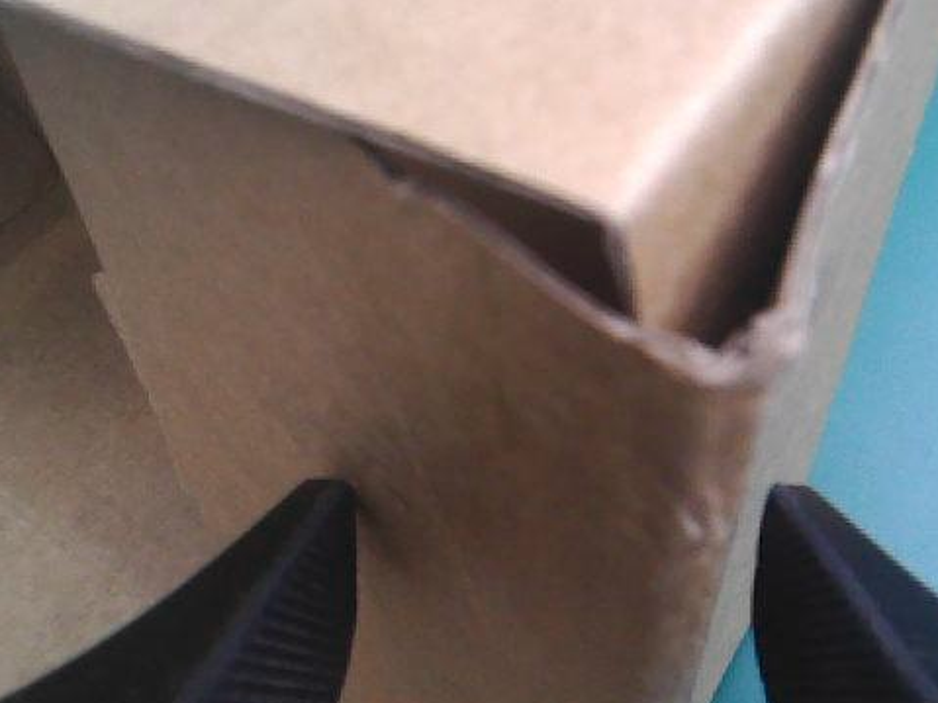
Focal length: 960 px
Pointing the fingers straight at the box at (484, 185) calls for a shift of one centimetre to the left and five centimetres up.
